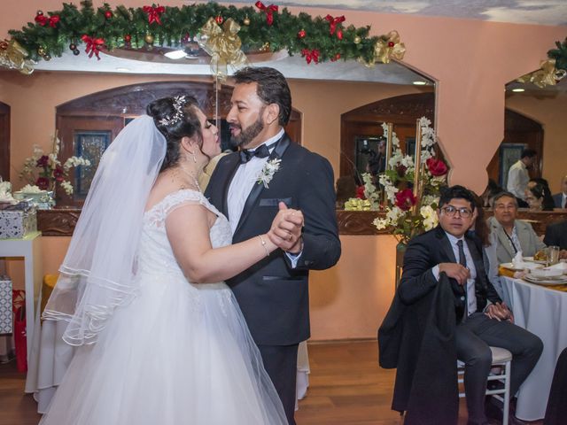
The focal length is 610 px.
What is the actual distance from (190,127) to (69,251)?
596 millimetres

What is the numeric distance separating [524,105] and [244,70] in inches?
147

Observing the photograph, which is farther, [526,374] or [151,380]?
[526,374]

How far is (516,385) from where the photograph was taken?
331 cm

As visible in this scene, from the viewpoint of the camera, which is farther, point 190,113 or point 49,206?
point 49,206

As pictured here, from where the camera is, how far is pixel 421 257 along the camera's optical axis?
10.9 feet

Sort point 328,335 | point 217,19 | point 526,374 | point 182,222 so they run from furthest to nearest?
point 328,335 > point 217,19 > point 526,374 > point 182,222

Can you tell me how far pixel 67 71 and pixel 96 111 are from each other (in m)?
0.35

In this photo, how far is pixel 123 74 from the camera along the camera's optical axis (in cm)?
459

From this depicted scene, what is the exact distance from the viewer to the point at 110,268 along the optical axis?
1970 millimetres

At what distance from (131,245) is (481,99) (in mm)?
3905

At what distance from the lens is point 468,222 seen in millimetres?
3424

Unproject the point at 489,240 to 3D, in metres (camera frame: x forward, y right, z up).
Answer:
(3.93, 1.32, -0.18)

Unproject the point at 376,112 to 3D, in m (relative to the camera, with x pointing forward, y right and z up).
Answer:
(4.99, 0.76, 0.82)

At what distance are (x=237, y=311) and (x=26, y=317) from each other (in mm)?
2397

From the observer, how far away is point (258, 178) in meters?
2.13

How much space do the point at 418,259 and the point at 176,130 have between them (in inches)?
68.3

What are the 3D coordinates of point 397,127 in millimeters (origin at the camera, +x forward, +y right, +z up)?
(5016, 934, 702)

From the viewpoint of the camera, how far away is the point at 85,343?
201cm

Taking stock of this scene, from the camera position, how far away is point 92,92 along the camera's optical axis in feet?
15.1

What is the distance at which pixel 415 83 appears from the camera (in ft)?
16.4

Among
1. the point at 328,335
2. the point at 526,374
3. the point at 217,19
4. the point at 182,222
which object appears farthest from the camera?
the point at 328,335

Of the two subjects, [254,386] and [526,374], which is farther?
[526,374]
